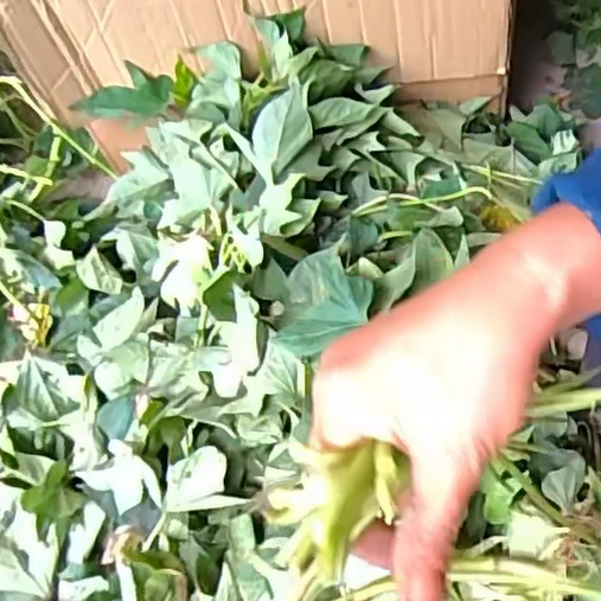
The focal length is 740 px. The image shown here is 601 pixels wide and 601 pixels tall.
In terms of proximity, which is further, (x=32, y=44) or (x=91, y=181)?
(x=91, y=181)

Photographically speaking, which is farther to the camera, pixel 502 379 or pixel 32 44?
pixel 32 44

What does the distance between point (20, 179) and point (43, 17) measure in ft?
0.790

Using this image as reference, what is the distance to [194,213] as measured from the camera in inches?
31.70

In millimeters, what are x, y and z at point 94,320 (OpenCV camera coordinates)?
(-211, 19, 840)

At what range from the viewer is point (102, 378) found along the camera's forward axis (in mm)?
823

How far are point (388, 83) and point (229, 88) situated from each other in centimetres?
17.9

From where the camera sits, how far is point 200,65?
817 millimetres

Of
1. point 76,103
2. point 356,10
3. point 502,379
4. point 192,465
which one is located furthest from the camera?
point 76,103

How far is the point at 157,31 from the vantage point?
793 millimetres

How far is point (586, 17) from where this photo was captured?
1.049m

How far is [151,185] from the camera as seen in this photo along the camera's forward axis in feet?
2.700

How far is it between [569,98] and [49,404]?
0.786m

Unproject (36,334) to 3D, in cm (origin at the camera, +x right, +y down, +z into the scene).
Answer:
(-29.7, 3.7, 93.0)

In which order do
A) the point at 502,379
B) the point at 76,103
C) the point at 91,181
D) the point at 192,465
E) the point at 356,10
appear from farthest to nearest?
the point at 91,181
the point at 76,103
the point at 356,10
the point at 192,465
the point at 502,379

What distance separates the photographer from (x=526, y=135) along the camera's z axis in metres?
0.858

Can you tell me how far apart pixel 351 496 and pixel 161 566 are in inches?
16.29

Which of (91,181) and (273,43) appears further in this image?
(91,181)

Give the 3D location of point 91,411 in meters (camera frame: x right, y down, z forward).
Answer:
(-0.205, 0.112, 0.810)

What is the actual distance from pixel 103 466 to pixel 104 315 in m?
0.163

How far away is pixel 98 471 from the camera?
756mm

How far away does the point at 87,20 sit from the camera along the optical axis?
0.781 meters

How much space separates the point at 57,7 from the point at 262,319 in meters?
0.379
